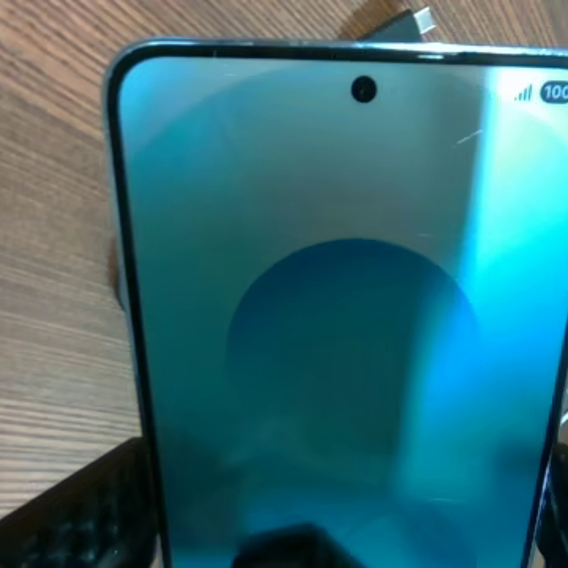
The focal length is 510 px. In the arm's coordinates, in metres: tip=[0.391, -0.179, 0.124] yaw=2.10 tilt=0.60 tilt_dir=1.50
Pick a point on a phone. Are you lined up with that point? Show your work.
Phone: at (362, 180)
Going straight down, the gripper lands at: (346, 466)
Gap right in the image ≈ 0.009 m
Gap up in the image ≈ 0.051 m
Image right, in the arm's axes = (cos(yaw), sin(yaw)) = (cos(2.10), sin(2.10)) = (-0.505, 0.863)
Image up, in the arm's axes = (-sin(yaw), cos(yaw)) = (-0.863, -0.505)
Move = gap right × image right + gap up × image up = 0.009 × (-0.505, 0.863) + 0.051 × (-0.863, -0.505) = (-0.049, -0.018) m
Goal = tip + move = (0.391, -0.179) + (-0.049, -0.018) = (0.342, -0.197) m
Length of the move = √((-0.049)² + (-0.018)²) = 0.052 m
Lined up (within 0.02 m)? 0.052 ≥ 0.02, so no
